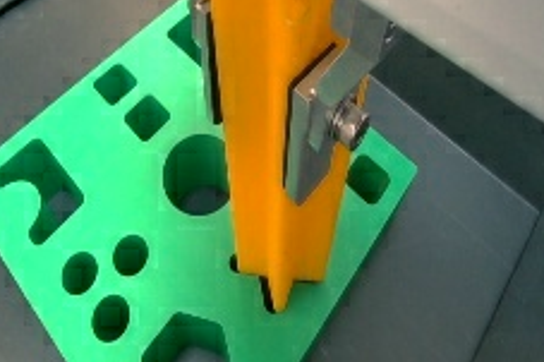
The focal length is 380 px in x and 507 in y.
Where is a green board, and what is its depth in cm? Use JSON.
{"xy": [111, 212], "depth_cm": 24.8}
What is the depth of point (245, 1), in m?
0.119
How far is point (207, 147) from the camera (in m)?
0.284
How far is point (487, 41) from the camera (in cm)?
6.3
